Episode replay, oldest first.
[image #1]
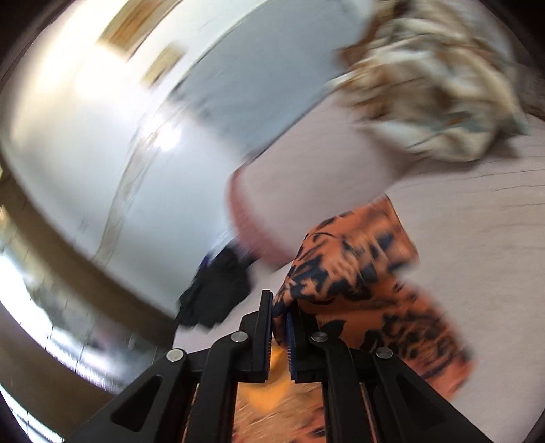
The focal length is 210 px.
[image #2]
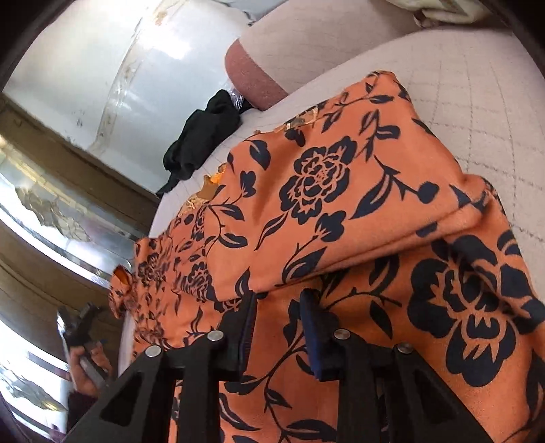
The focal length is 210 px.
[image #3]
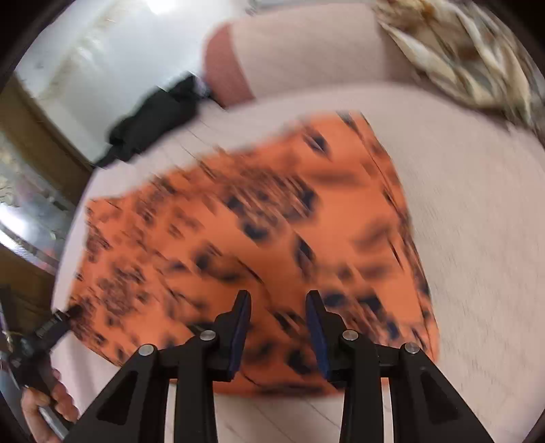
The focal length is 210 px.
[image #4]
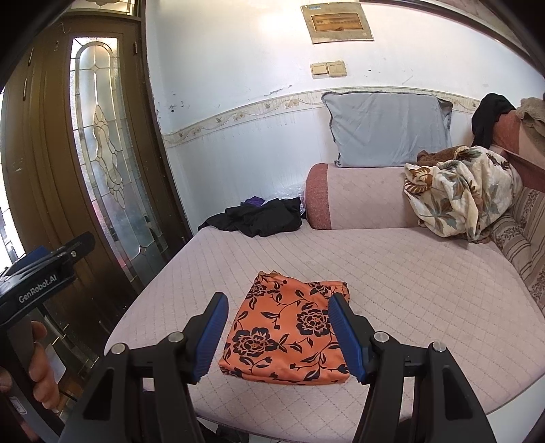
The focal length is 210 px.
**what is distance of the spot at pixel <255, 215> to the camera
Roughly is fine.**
~83 cm

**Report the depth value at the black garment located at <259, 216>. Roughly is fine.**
~82 cm

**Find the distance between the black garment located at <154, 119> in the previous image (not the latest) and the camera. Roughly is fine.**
~31 cm

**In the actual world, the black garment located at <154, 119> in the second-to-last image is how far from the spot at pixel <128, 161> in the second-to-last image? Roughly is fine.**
~12 cm

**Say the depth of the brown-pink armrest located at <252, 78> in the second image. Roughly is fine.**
~35 cm

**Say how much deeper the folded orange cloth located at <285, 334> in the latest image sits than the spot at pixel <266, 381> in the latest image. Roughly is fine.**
~5 cm

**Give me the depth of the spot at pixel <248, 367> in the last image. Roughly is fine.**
~30 cm

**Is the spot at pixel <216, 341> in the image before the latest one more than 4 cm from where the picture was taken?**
yes

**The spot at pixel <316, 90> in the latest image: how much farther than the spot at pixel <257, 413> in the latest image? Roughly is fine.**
~55 cm

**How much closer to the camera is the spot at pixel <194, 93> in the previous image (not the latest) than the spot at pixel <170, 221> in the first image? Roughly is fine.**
44 cm

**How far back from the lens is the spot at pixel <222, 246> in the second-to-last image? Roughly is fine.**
~16 cm

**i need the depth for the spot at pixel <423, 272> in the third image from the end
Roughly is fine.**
~10 cm

